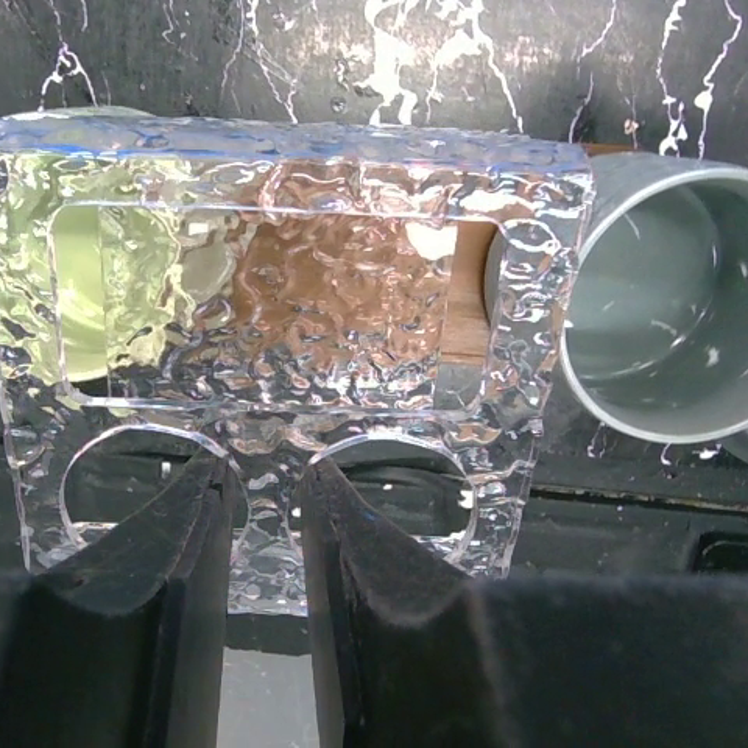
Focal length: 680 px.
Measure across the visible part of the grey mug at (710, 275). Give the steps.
True size ≈ 9.1 cm
Opposite edges: (682, 441), (729, 165)
Size in the image = sqrt((729 - 682)^2 + (441 - 165)^2) = 280 px
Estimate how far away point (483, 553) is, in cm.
13.9
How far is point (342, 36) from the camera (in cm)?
30.1
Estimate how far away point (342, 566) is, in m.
0.082
